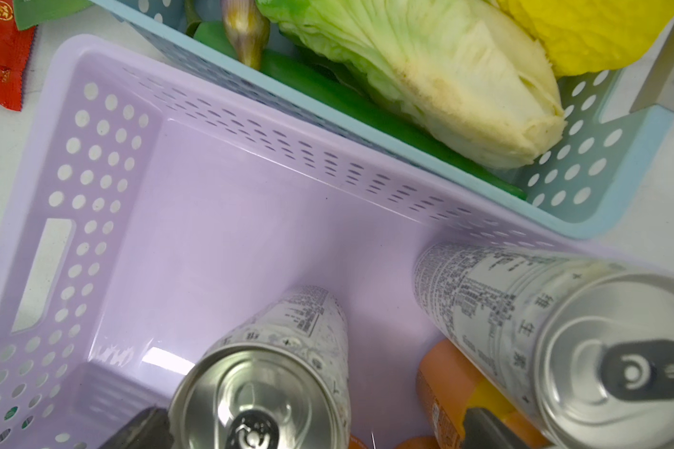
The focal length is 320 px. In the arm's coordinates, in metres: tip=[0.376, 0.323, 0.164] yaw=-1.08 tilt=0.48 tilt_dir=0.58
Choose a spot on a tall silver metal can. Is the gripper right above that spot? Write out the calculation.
Tall silver metal can: at (261, 432)
Going straight down, the gripper lands at: (319, 424)
Offset right in the image ≈ -0.017 m
Offset up in the image ≈ -0.001 m
Image right, in the arm's axes = (cos(yaw), sin(yaw)) = (cos(-1.08), sin(-1.08)) = (0.471, -0.882)
Image up, in the arm's axes = (-sin(yaw), cos(yaw)) = (0.882, 0.471)
Move = offset right × image right + offset up × image up = -0.017 × (0.471, -0.882) + (-0.001) × (0.882, 0.471) = (-0.009, 0.015) m
Goal = tip + move = (0.376, 0.323) + (-0.009, 0.015) = (0.367, 0.338) m
Distance to move = √((-0.009)² + 0.015²) = 0.017 m
Lined up (within 0.02 m)? 0.017 < 0.02, so yes
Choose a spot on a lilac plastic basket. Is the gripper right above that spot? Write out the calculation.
Lilac plastic basket: at (68, 234)
Going straight down, the gripper lands at: (319, 424)
Offset right in the image ≈ -0.163 m
Offset up in the image ≈ 0.056 m
Image right, in the arm's axes = (cos(yaw), sin(yaw)) = (cos(-1.08), sin(-1.08)) = (0.471, -0.882)
Image up, in the arm's axes = (-sin(yaw), cos(yaw)) = (0.882, 0.471)
Move = offset right × image right + offset up × image up = -0.163 × (0.471, -0.882) + 0.056 × (0.882, 0.471) = (-0.027, 0.170) m
Goal = tip + move = (0.376, 0.323) + (-0.027, 0.170) = (0.349, 0.493) m
Distance to move = √((-0.027)² + 0.170²) = 0.172 m
Lined up (within 0.02 m)? 0.172 ≥ 0.02, so no
